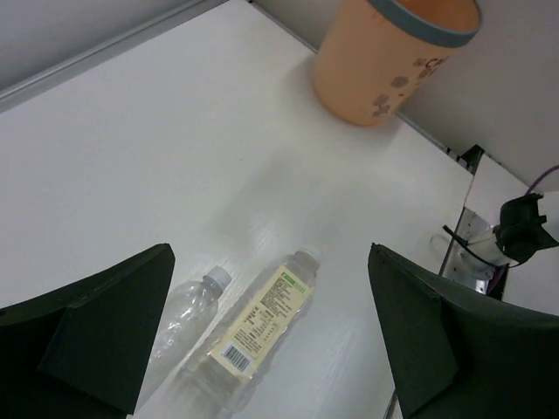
Q: To remove the nearly bare bottle near (188, 309) from the shot by discarding one half, left or right, which half goes?
A: left B: right
A: A
Q: Which of the gripper's sides, left or right, faces away from the nearly bare bottle near (188, 309) from the wrist camera's view?
A: left B: right
A: B
